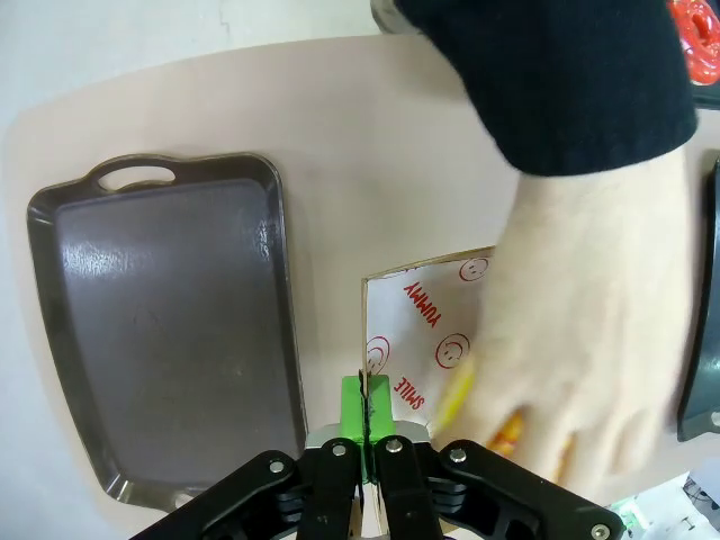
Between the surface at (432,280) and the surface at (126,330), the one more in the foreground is the surface at (432,280).
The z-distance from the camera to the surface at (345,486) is 9.1 centimeters.
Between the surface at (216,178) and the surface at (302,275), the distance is 11.8 centimeters.
